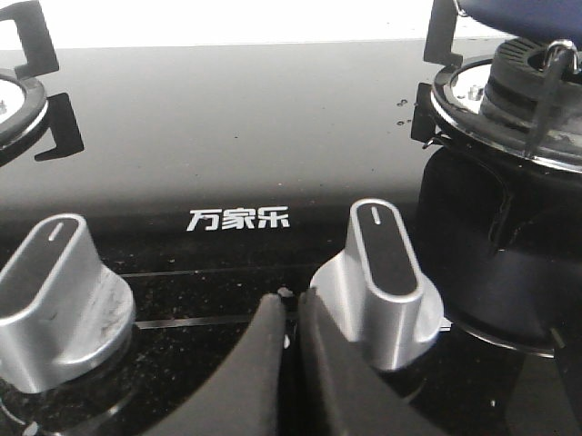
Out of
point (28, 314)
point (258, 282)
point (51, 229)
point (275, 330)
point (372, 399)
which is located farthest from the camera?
point (258, 282)

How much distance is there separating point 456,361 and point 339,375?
0.095 metres

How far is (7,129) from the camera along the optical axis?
0.919ft

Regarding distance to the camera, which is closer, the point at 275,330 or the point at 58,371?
the point at 275,330

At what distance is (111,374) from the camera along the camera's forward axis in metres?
0.147

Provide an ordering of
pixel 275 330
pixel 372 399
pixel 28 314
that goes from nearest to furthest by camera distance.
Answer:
pixel 372 399 → pixel 275 330 → pixel 28 314

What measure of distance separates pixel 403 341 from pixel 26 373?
109 millimetres

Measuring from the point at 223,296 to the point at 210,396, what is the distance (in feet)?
0.362

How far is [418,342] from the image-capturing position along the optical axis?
0.425 feet

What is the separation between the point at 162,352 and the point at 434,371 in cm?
9.0

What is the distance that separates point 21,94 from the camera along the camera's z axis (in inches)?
12.84

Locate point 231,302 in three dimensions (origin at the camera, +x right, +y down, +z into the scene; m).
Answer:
(-0.023, 0.039, 0.170)

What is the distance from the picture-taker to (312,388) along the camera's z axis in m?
0.076

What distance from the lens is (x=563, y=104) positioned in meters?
0.240

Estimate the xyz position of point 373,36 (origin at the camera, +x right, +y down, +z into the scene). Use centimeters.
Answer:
(8.4, -16.9, 46.5)

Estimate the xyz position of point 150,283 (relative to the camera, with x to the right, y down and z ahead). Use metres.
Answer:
(-0.056, 0.034, 0.180)

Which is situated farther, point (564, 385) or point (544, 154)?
point (544, 154)

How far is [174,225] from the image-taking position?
0.688 feet

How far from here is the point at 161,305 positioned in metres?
0.170

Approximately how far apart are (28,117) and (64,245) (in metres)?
0.200

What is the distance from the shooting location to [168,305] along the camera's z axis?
17.0 cm

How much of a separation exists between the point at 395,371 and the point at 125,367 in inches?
3.43
